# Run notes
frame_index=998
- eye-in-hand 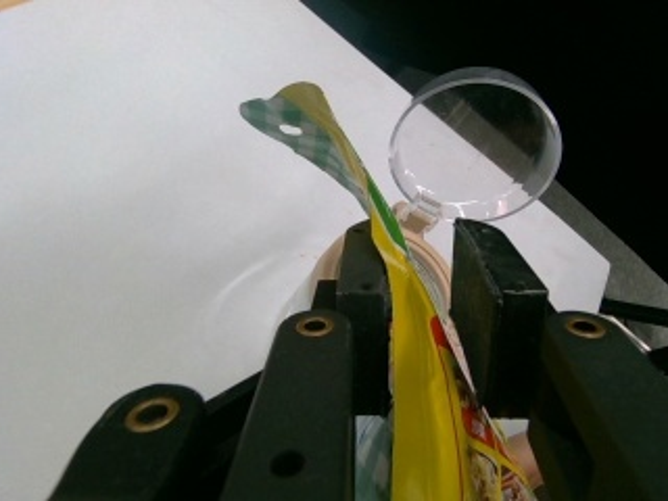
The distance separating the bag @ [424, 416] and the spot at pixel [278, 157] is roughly 0.298 m.
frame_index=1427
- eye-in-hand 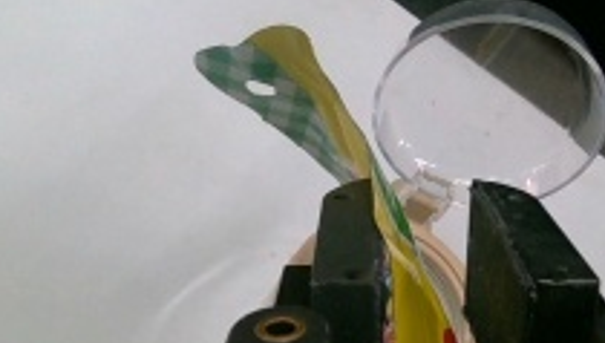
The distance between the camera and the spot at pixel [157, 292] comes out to 0.300 m.
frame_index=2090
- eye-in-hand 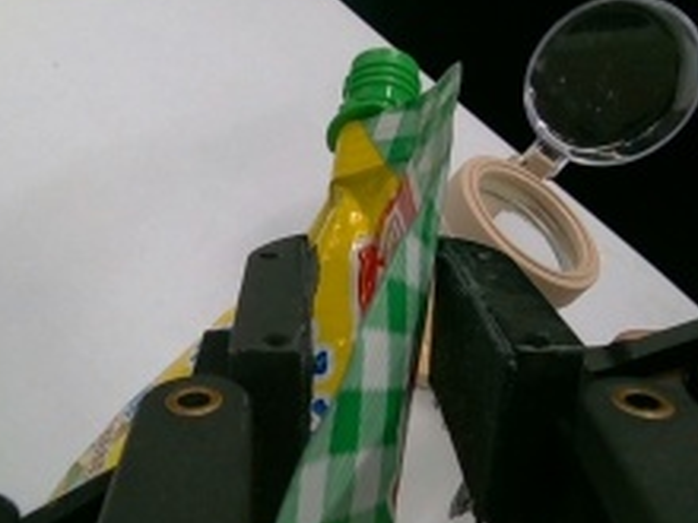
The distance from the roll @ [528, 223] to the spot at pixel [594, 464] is 0.295 m.
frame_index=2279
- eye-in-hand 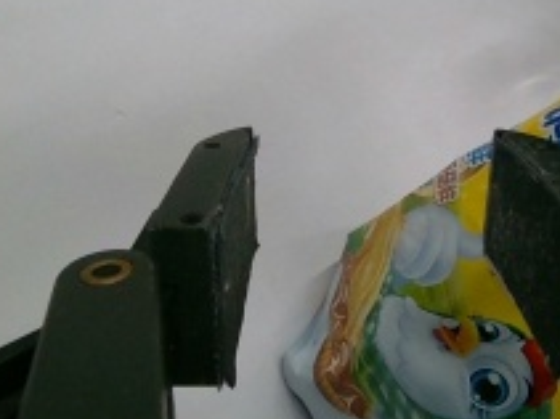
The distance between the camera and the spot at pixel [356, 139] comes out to 0.280 m.
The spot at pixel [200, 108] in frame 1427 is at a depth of 0.361 m.
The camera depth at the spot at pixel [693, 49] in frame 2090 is 0.324 m.
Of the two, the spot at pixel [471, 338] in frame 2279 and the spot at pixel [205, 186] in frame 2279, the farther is the spot at pixel [471, 338] in frame 2279.
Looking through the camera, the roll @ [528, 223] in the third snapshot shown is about 0.355 m away.
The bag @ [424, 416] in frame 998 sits 0.080 m from the camera.
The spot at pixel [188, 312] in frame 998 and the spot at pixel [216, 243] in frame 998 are 0.050 m apart.
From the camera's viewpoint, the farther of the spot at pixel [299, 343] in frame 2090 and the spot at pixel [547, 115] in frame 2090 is the spot at pixel [547, 115] in frame 2090.
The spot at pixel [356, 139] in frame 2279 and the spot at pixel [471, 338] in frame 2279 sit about 0.146 m from each other.
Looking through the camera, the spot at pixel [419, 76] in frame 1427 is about 0.214 m away.
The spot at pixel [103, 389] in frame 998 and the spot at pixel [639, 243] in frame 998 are 1.321 m apart.
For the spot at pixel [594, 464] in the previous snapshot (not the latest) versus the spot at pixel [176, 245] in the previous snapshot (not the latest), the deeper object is the spot at pixel [176, 245] in the previous snapshot (not the latest).
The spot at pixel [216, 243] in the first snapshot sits 0.307 m from the camera.
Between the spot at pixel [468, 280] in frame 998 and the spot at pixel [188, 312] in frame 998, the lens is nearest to the spot at pixel [468, 280] in frame 998.
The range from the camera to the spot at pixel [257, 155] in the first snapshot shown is 0.349 m.
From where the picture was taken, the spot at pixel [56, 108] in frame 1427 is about 0.336 m away.
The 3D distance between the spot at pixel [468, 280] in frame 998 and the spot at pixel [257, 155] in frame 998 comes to 0.281 m.
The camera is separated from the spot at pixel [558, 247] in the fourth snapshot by 0.080 m.
